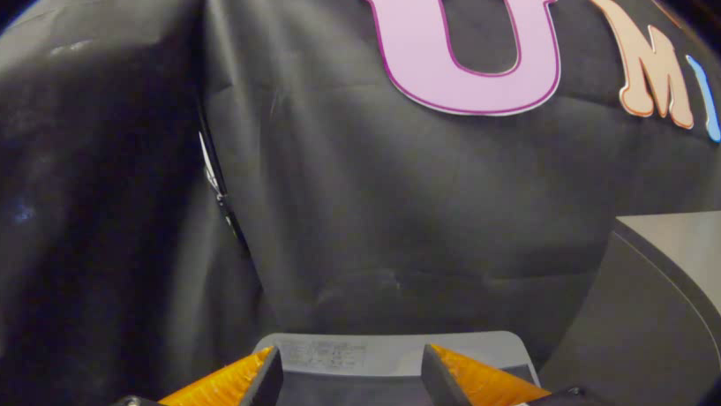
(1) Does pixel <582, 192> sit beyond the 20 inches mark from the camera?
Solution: No.
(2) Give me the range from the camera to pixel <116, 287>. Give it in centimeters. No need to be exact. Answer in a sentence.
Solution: Pixel <116, 287> has a depth from the camera of 21 centimeters.
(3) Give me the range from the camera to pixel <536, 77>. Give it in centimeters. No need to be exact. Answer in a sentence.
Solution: Pixel <536, 77> appears at a camera distance of 24 centimeters.
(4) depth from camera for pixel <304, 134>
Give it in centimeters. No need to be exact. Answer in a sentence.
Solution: Pixel <304, 134> has a depth from the camera of 30 centimeters.
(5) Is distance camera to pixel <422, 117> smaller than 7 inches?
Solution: No.
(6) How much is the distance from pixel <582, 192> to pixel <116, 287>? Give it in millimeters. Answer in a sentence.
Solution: Pixel <582, 192> and pixel <116, 287> are 547 millimeters apart.
